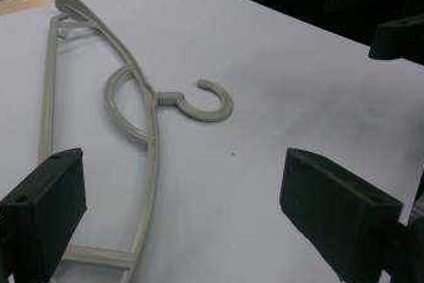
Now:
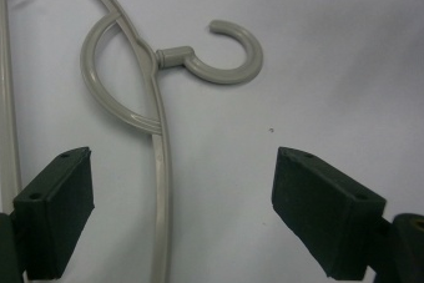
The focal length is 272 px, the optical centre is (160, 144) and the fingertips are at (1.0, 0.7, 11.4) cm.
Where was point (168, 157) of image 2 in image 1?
[157, 158]
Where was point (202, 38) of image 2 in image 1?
[191, 89]
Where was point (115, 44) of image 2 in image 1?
[128, 85]
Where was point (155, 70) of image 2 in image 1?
[155, 104]
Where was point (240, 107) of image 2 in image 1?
[213, 136]
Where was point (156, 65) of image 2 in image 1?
[156, 101]
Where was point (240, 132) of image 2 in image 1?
[211, 152]
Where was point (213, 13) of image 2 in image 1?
[201, 74]
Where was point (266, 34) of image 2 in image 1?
[237, 93]
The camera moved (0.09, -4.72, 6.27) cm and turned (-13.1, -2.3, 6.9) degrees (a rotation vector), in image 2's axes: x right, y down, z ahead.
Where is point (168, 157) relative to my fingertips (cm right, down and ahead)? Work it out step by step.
In image 1: (157, 158)
Lens distortion: small
Corrected for the turn = (157, 158) rotated by (13.1, 2.3, -6.9) degrees = (166, 95)
Disparity in y = 95 − 157 = -62 px
Pixels from centre = 95 − 144 = -49 px
Depth = (focal length × move down − pixels from centre × move ahead) / disparity = (272 × (-4.72) − (-49) × 6.27) / (-62) = (-1283.84 − (-307.23)) / (-62) = -976.61 / (-62) = 15.8 cm
Right of the camera = (x − centre x) × depth / focal length = (168 − 160) × 15.8 / 272 = 0.5 cm
Down from the camera = (y − centre y) × depth / focal length = (157 − 144) × 15.8 / 272 = 0.8 cm
From the fingertips = (right, down, depth) − fingertips = (0.5, 0.8, 15.8) − (1.0, 0.7, 11.4) = (-0.5, 0.1, 4.4) cm
Between the fingers? no
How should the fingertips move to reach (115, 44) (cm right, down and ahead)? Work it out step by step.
In image 1: (128, 85)
Lens distortion: small
Corrected for the turn = (128, 85) rotated by (13.1, 2.3, -6.9) degrees = (126, 20)
Disparity in y = 20 − 44 = -24 px
Pixels from centre = 20 − 144 = -124 px
Depth = (focal length × move down − pixels from centre × move ahead) / disparity = (272 × (-4.72) − (-124) × 6.27) / (-24) = (-1283.84 − (-777.48)) / (-24) = -506.36 / (-24) = 21.1 cm
Right of the camera = (x − centre x) × depth / focal length = (115 − 160) × 21.1 / 272 = -3.5 cm
Down from the camera = (y − centre y) × depth / focal length = (44 − 144) × 21.1 / 272 = -7.8 cm
From the fingertips = (right, down, depth) − fingertips = (-3.5, -7.8, 21.1) − (1.0, 0.7, 11.4) = (-4.5, -8.5, 9.7) cm
Between the fingers? no
